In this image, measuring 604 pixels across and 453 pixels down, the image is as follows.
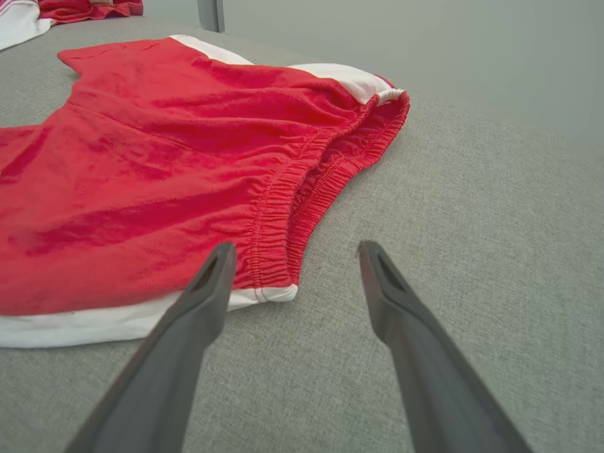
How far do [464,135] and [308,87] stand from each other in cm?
15.3

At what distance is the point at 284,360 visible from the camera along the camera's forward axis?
151 mm

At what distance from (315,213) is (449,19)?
1.767ft

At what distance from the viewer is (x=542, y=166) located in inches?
10.75

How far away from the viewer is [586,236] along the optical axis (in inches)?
8.82

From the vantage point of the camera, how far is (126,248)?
0.144 metres

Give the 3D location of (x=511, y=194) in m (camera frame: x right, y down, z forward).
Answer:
(0.158, -0.024, 0.241)

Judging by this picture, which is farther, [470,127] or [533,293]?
[470,127]

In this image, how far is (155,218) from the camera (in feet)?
0.540

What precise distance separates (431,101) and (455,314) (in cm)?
23.5

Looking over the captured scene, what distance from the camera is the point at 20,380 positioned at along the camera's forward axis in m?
0.145

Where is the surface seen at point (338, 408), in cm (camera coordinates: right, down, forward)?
(1.7, 8.3, 14.3)

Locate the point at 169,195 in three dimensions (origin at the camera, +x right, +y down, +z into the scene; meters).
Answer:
(-0.072, -0.017, 0.165)

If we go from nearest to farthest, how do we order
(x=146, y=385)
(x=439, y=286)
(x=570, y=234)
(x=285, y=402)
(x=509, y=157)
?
(x=146, y=385) < (x=285, y=402) < (x=439, y=286) < (x=570, y=234) < (x=509, y=157)

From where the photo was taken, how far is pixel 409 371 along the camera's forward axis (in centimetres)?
6.9

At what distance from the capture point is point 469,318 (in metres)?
0.172

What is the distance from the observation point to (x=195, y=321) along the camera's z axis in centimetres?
7.4

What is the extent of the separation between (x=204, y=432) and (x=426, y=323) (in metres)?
0.118

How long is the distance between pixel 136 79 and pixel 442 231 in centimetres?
27.3

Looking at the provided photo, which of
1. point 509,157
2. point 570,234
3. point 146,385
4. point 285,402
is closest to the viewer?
point 146,385

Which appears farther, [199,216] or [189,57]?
[189,57]

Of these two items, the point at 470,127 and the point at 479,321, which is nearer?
the point at 479,321

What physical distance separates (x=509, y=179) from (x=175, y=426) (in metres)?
0.280
